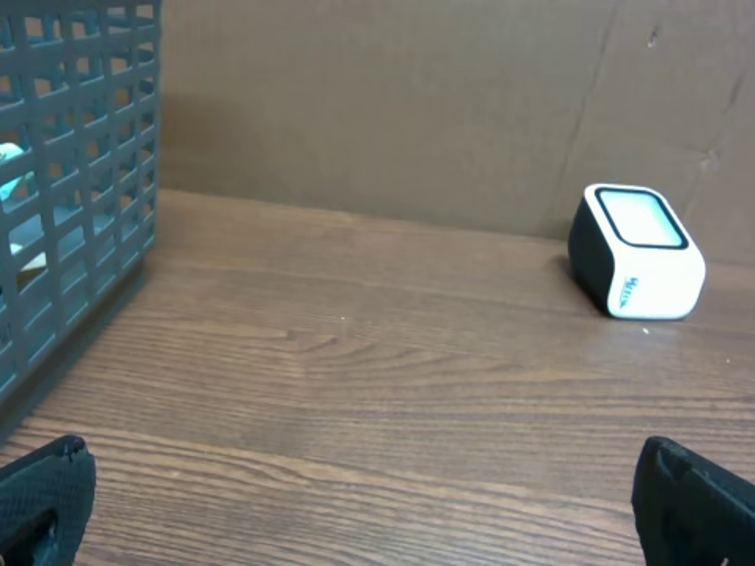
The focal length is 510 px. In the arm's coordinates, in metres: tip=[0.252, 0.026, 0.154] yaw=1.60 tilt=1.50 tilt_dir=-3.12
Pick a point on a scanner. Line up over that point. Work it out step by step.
Scanner: at (636, 250)
Going straight down, the gripper lands: below the picture
Offset right in the picture: about 0.260 m
Offset up in the picture: about 0.342 m
Picture right, in the arm's axes = (cos(yaw), sin(yaw)) = (cos(1.60), sin(1.60)) = (-0.029, 1.000)
Picture up, in the arm's axes = (-sin(yaw), cos(yaw)) = (-1.000, -0.029)
Move = offset right * picture right + offset up * picture up = 0.260 * (-0.029, 1.000) + 0.342 * (-1.000, -0.029) = (-0.350, 0.250) m
Target = tip + move = (0.252, 0.026) + (-0.350, 0.250) = (-0.098, 0.276) m
Distance to move = sqrt((-0.350)^2 + 0.250^2) = 0.430 m
Lined up before the move (within 0.02 m)? 0.430 >= 0.02, so no
